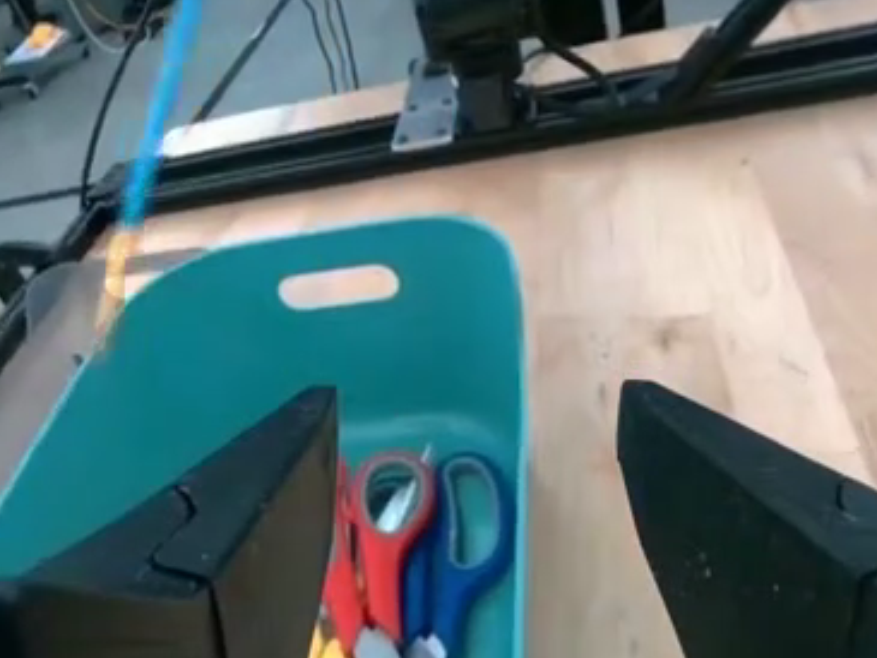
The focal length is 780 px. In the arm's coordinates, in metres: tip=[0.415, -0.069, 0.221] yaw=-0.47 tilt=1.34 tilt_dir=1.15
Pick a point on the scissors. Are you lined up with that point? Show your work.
Scissors: pixel (450, 577)
Going straight down, the gripper lands: below the image
Offset right in the image ≈ -0.039 m
Offset up in the image ≈ 0.119 m
Image right, in the arm's axes = (cos(yaw), sin(yaw)) = (cos(-0.47), sin(-0.47)) = (0.892, -0.453)
Image up, in the arm's axes = (-sin(yaw), cos(yaw)) = (0.453, 0.892)
Move = offset right · image right + offset up · image up = -0.039 · (0.892, -0.453) + 0.119 · (0.453, 0.892) = (0.019, 0.124) m
Goal = tip + move = (0.415, -0.069) + (0.019, 0.124) = (0.434, 0.055) m
Length of the move = √(0.019² + 0.124²) = 0.125 m
Lined up (within 0.02 m)? 0.125 ≥ 0.02, so no
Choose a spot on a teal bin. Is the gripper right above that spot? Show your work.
Teal bin: pixel (215, 349)
Going straight down, the gripper lands: below the image
Offset right in the image ≈ -0.141 m
Offset up in the image ≈ 0.225 m
Image right, in the arm's axes = (cos(yaw), sin(yaw)) = (cos(-0.47), sin(-0.47)) = (0.892, -0.453)
Image up, in the arm's axes = (-sin(yaw), cos(yaw)) = (0.453, 0.892)
Move = offset right · image right + offset up · image up = -0.141 · (0.892, -0.453) + 0.225 · (0.453, 0.892) = (-0.024, 0.265) m
Goal = tip + move = (0.415, -0.069) + (-0.024, 0.265) = (0.391, 0.196) m
Length of the move = √((-0.024)² + 0.265²) = 0.266 m
Lined up (within 0.02 m)? 0.266 ≥ 0.02, so no
